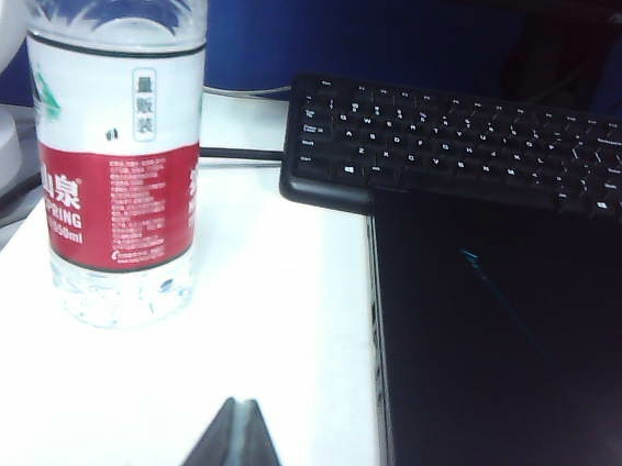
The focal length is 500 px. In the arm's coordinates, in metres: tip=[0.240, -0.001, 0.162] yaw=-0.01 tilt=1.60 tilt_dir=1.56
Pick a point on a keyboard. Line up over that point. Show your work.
Keyboard: at (359, 136)
Going straight down, the gripper lands: below the image
Error right in the image ~ 0.067 m
Error up in the image ~ 0.302 m
Image right, in the arm's axes = (cos(yaw), sin(yaw)) = (cos(-0.01), sin(-0.01)) = (1.000, -0.010)
Image up, in the arm's axes = (-sin(yaw), cos(yaw)) = (0.010, 1.000)
Move = error right * image right + error up * image up = 0.067 * (1.000, -0.010) + 0.302 * (0.010, 1.000) = (0.070, 0.301) m
Target = tip + move = (0.240, -0.001) + (0.070, 0.301) = (0.310, 0.300) m
Length of the move = sqrt(0.070**2 + 0.301**2) = 0.309 m
Already lined up (within 0.02 m)? 0.309 >= 0.02, so no
